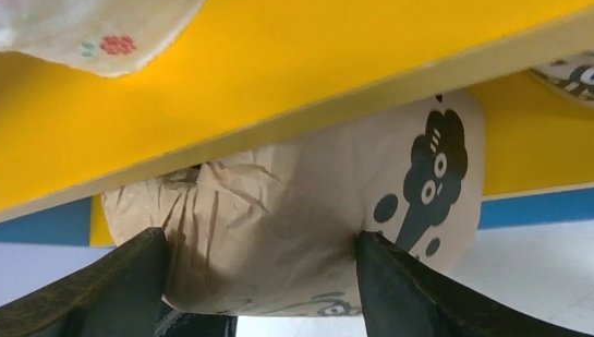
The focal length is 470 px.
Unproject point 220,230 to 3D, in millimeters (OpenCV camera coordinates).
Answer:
(-21, 17, 128)

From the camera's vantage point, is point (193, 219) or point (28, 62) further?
point (28, 62)

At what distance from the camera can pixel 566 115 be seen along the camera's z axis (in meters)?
0.182

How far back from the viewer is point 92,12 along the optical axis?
0.109 meters

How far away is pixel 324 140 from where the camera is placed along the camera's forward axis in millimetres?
126

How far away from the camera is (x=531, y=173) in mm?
187

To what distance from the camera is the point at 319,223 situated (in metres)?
0.133

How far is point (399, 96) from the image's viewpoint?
85 millimetres

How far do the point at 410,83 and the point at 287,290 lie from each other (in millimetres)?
79

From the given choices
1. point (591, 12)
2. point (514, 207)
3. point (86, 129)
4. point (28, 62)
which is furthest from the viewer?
point (514, 207)

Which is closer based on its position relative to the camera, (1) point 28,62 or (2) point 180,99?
(2) point 180,99

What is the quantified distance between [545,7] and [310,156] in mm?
69

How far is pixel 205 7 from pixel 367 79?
0.055 meters

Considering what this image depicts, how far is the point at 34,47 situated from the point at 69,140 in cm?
4.8

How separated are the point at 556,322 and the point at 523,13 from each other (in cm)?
28.9

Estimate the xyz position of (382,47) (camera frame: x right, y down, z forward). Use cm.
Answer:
(1.4, -2.0, 8.0)

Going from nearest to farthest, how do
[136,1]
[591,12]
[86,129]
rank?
[591,12]
[136,1]
[86,129]

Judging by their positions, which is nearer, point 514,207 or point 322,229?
point 322,229

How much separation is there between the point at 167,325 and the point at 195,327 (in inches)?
0.41

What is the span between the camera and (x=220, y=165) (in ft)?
0.418

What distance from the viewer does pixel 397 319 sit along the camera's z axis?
103 millimetres

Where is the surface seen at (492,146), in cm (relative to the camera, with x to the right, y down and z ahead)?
(8.0, -0.9, 19.8)

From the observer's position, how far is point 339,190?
0.133 m
